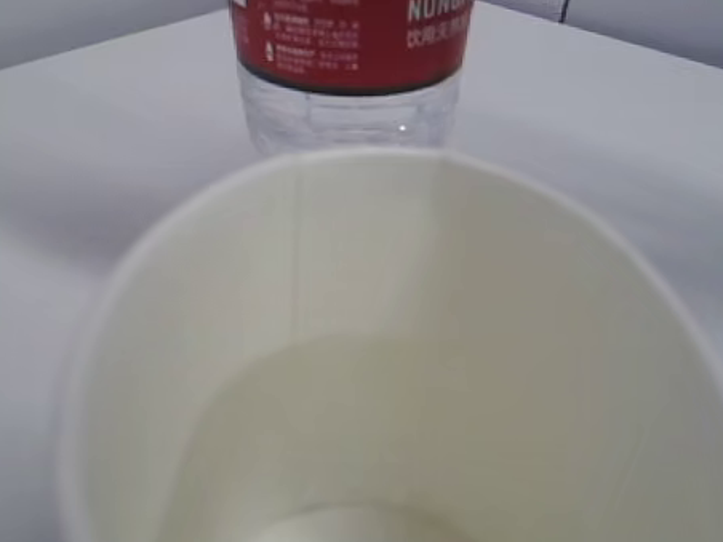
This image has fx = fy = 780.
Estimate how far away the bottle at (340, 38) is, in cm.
20.9
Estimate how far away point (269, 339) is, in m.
0.118
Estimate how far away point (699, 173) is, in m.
0.410
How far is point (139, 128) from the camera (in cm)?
37.2
